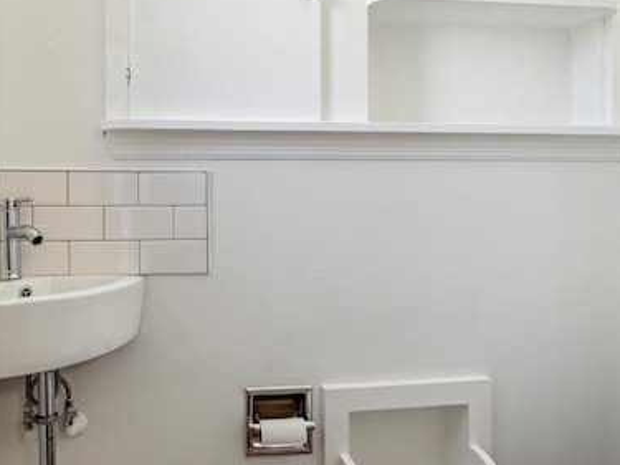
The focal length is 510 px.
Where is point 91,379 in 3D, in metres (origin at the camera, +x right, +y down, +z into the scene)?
(-0.53, 0.36, 1.17)

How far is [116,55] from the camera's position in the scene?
117 centimetres

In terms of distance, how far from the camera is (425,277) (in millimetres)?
1406

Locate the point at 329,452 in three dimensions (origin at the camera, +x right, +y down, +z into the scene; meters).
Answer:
(0.04, 0.55, 1.31)

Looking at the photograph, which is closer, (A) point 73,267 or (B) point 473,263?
(A) point 73,267

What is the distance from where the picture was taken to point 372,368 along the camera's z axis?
137 cm

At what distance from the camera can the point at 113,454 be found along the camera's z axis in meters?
1.19

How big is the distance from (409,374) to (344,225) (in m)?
0.43

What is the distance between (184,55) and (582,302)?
126cm

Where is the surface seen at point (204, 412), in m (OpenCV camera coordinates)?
(-0.27, 0.45, 1.25)

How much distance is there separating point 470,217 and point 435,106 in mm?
333

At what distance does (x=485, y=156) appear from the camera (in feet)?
4.70

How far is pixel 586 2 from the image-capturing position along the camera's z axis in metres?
1.46

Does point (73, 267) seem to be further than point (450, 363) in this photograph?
No

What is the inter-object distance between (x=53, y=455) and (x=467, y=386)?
1039 millimetres

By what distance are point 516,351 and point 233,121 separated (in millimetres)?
980

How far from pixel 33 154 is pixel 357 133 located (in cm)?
80

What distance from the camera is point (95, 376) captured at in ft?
3.85

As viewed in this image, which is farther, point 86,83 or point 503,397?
point 503,397

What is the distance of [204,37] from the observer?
1.22 meters

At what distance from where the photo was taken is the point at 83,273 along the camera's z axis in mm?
1167
